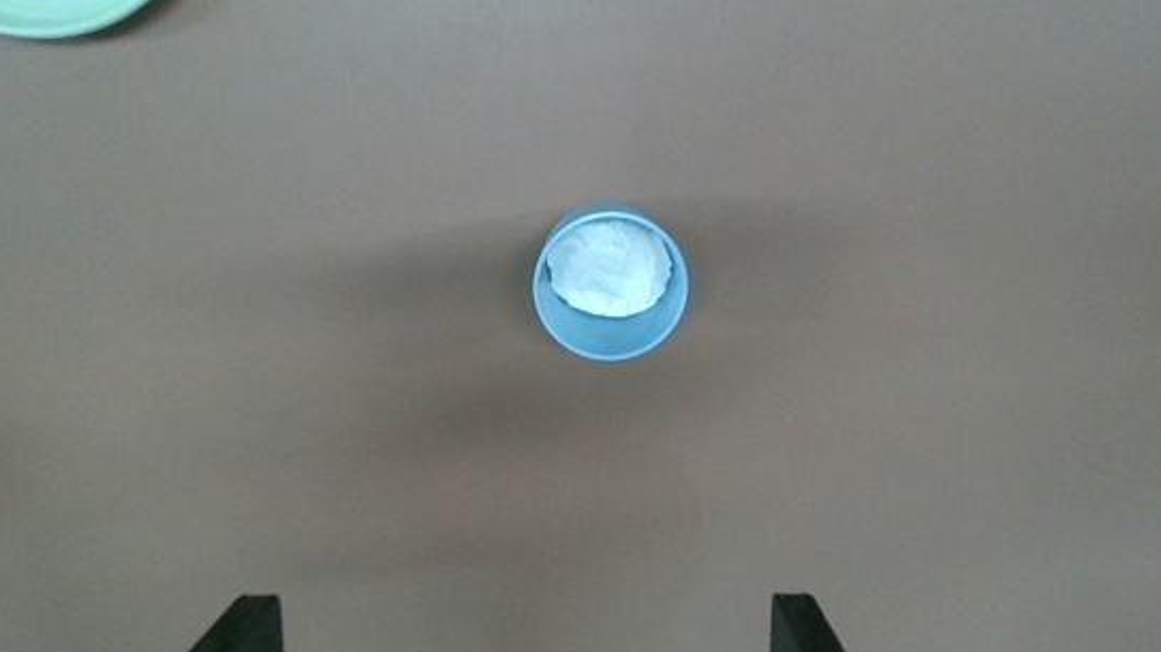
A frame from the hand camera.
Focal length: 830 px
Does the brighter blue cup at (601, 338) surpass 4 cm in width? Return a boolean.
True
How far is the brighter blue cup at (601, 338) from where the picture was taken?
It's roughly 48.5 cm from the lens.
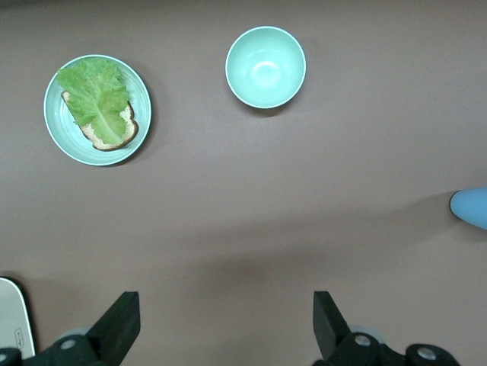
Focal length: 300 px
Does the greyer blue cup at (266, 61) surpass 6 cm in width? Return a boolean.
True
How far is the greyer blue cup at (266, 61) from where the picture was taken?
It's roughly 53.7 cm from the lens.
